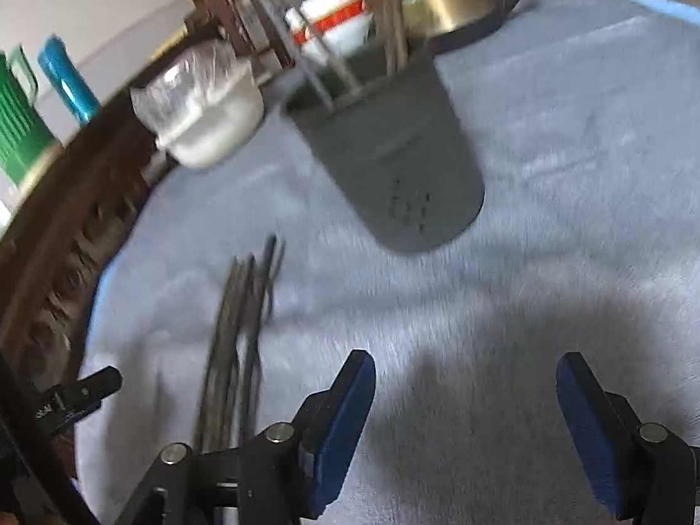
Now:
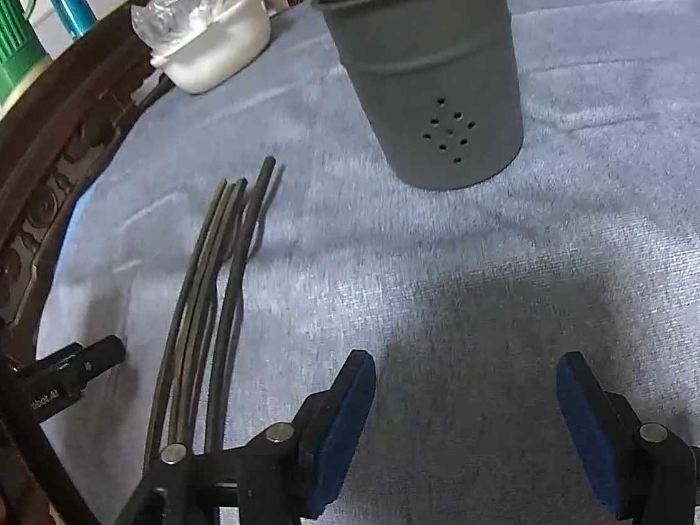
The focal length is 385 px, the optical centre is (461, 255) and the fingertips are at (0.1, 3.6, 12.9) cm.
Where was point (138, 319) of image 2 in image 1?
[171, 383]
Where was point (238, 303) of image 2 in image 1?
[256, 365]
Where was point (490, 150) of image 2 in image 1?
[450, 214]
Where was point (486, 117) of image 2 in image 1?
[439, 188]
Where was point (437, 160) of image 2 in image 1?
[405, 230]
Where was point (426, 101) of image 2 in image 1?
[386, 183]
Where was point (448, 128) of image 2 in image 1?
[408, 202]
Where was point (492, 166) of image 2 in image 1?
[456, 227]
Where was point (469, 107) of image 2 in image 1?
[423, 182]
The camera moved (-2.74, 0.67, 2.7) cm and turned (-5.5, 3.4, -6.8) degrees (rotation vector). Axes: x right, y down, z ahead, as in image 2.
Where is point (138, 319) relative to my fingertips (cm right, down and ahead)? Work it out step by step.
In image 1: (171, 383)
Lens distortion: too large to triangulate
Depth ≈ 18.4 cm
Right of the camera ≈ -21.3 cm
Down from the camera ≈ 4.2 cm
From the fingertips = (right, down, depth) - fingertips = (-21.3, 4.2, 18.4) - (0.1, 3.6, 12.9) = (-21.4, 0.6, 5.5) cm
Between the fingers? no
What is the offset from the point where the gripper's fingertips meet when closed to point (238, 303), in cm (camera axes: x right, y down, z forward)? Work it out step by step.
In image 1: (256, 365)
Lens distortion: too large to triangulate
Depth ≈ 17.2 cm
Right of the camera ≈ -11.5 cm
Down from the camera ≈ 2.4 cm
From the fingertips = (right, down, depth) - fingertips = (-11.5, 2.4, 17.2) - (0.1, 3.6, 12.9) = (-11.6, -1.2, 4.3) cm
Between the fingers? no
